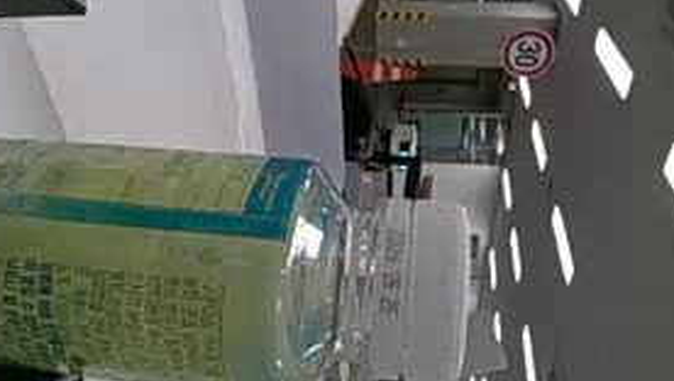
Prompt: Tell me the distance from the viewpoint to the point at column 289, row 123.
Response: Approximately 0.543 m.

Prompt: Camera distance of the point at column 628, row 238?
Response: About 4.469 m.

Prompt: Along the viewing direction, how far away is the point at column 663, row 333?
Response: 3.798 m from the camera.

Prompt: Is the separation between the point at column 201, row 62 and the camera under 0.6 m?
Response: Yep.

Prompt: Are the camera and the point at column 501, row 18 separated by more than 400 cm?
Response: Yep.

